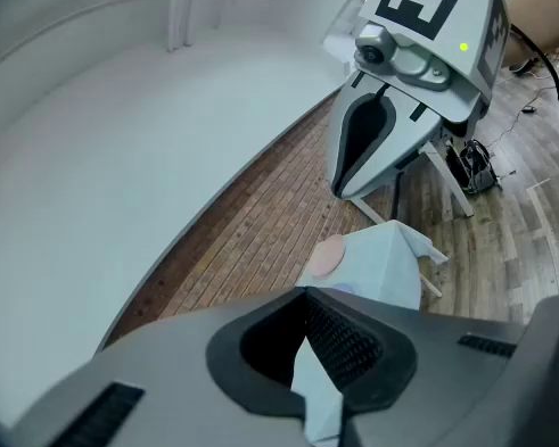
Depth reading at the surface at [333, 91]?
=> 177cm.
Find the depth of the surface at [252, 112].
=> 119cm.
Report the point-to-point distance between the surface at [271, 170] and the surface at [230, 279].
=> 82cm.
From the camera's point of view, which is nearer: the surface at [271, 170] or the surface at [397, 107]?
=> The surface at [397, 107].
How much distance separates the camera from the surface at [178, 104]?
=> 98cm.
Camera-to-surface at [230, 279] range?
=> 98cm.
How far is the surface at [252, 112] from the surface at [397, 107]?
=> 138cm.
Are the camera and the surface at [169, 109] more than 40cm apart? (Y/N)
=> Y.
